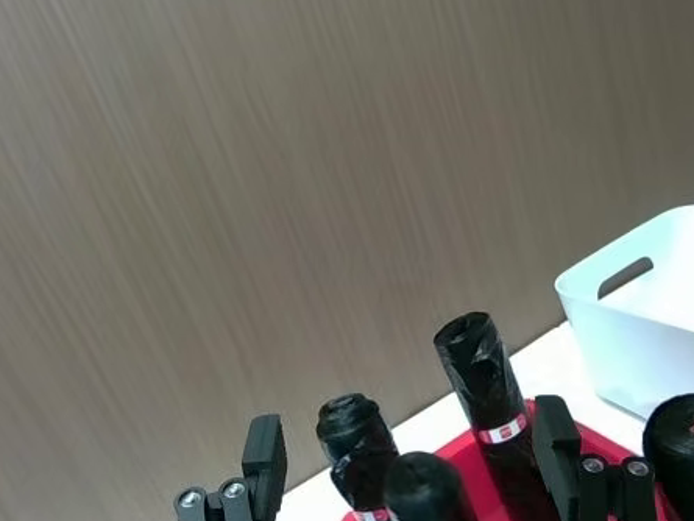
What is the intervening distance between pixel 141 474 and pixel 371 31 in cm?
42.9

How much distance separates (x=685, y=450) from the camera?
25.2cm

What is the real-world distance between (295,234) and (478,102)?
225 millimetres

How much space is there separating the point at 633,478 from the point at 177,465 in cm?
46.1

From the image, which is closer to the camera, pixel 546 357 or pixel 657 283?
pixel 657 283

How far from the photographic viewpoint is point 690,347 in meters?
0.41

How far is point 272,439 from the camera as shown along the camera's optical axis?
178mm

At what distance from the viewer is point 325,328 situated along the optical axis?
575 millimetres

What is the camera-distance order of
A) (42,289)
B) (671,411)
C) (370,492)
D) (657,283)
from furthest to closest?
(657,283), (42,289), (370,492), (671,411)

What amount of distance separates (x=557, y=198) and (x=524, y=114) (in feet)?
0.33

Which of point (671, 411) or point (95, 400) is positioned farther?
point (95, 400)

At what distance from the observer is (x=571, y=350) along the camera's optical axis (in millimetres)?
638

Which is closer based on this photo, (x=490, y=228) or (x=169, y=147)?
(x=169, y=147)

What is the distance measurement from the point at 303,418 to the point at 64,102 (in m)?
0.34

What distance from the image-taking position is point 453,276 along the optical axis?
0.62 meters

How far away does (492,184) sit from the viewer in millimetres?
619

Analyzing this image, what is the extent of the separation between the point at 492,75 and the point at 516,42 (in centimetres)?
4.5

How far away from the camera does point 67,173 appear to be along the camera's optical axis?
47.0 cm

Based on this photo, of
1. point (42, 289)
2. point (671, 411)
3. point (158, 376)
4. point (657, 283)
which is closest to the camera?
point (671, 411)

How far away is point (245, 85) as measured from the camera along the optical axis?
0.51 metres

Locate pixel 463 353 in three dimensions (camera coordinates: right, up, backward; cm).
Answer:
(7.6, -6.0, -39.8)

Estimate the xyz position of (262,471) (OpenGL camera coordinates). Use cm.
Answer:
(-2.3, -5.7, -17.1)

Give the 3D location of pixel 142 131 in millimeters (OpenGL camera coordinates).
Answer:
(-159, 101, -484)
